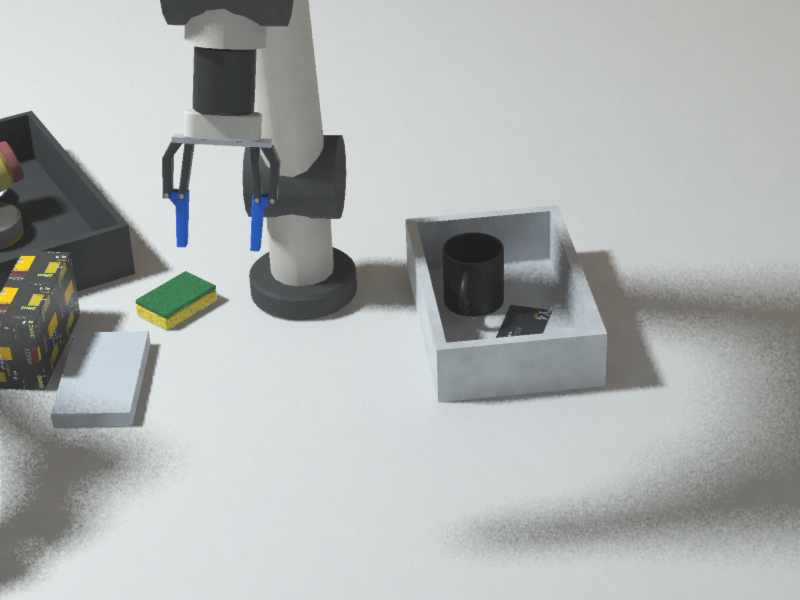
Tell me how far into the scene the card at (523, 321) sits, measured from the camera. 2.29 m
Is the spot at (55, 175) at a shallower depth than the box at (36, 318)? Yes or no? no
How far away does the mug at (473, 274) sit from the point where this was shot? 2.27 m
Can you tell if the spot at (37, 183) is closer to the camera than the spot at (319, 161)? Yes or no? no
Distance of the spot at (584, 294) from the lens? 2.21 m
So how far away from us is the spot at (445, 220) in this picture? 2.36 m
How far away does the spot at (182, 447) sit from the point where this was shot? 2.11 m
Kindly provide the distance between the spot at (584, 294) and the spot at (55, 175). 0.83 m
